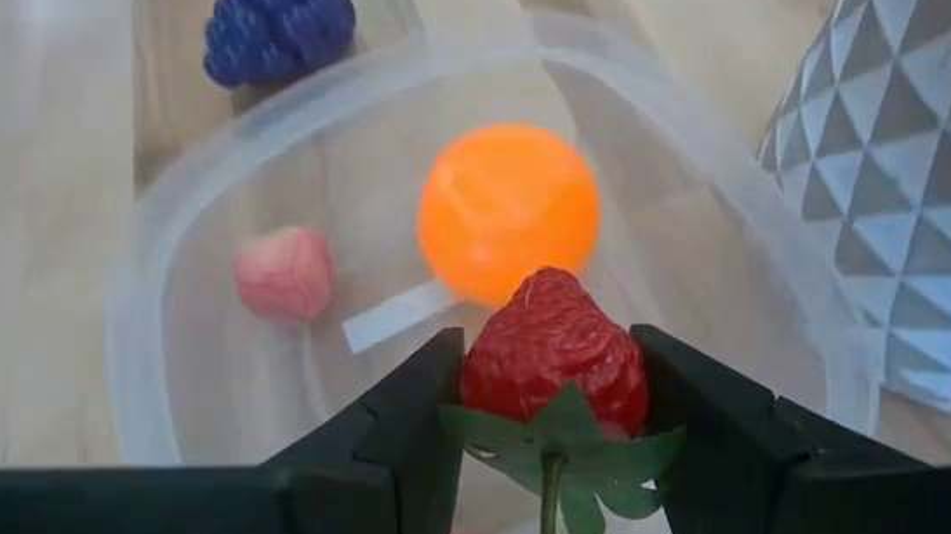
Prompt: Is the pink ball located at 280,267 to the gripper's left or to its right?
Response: Left.

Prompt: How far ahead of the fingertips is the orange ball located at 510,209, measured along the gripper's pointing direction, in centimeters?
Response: 4.6cm.

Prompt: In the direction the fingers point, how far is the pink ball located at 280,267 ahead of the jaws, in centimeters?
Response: 6.2cm.

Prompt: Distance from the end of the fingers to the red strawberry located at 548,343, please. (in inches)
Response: 0.9in.

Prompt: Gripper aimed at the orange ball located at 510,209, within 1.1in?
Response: Yes.

